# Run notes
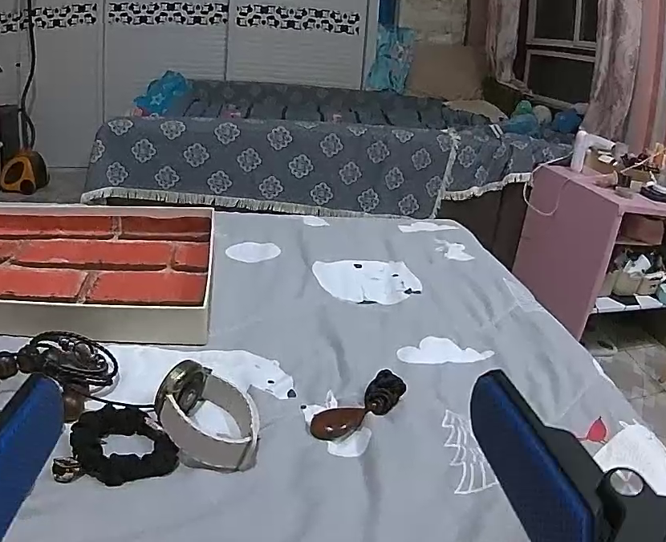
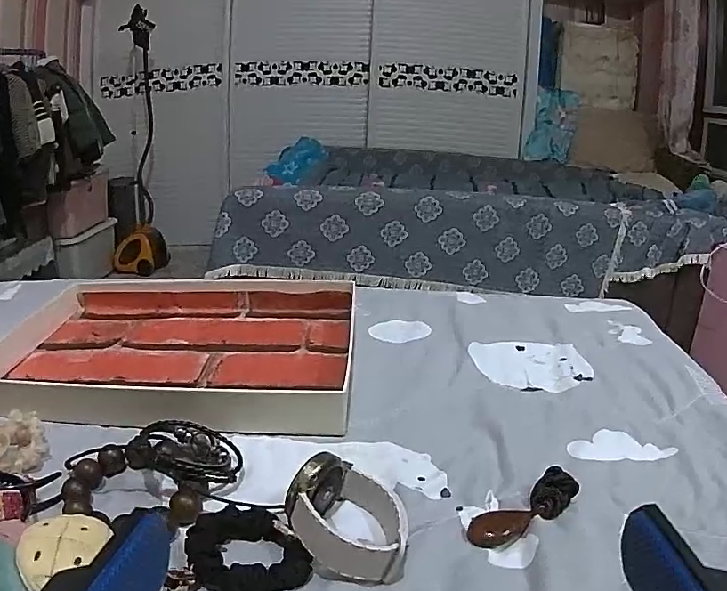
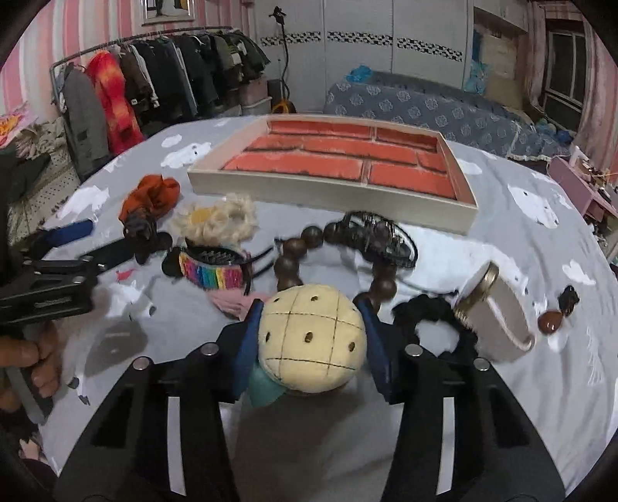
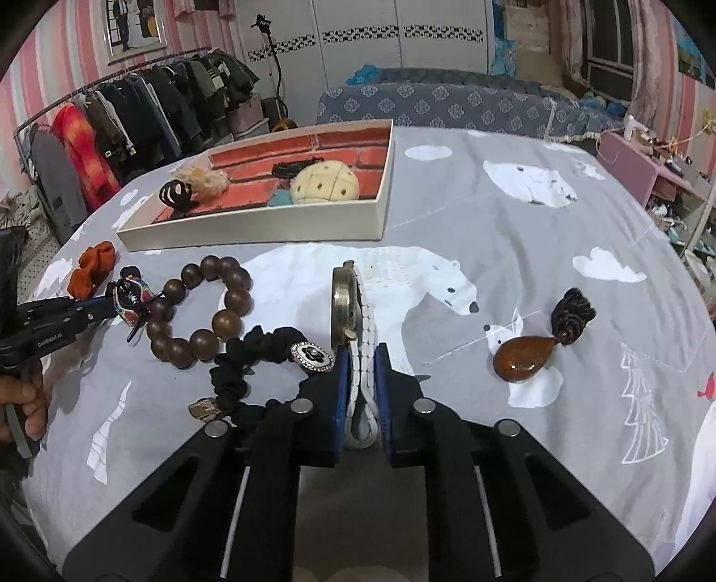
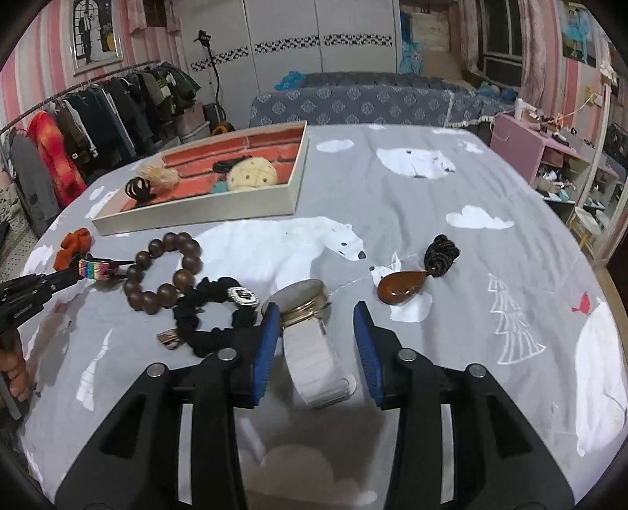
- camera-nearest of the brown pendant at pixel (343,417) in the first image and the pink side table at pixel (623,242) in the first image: the brown pendant
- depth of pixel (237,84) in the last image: 2.7m
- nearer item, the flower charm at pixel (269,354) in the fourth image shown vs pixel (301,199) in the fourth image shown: the flower charm at pixel (269,354) in the fourth image shown
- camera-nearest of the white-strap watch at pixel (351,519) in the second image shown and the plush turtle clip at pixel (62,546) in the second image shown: the plush turtle clip
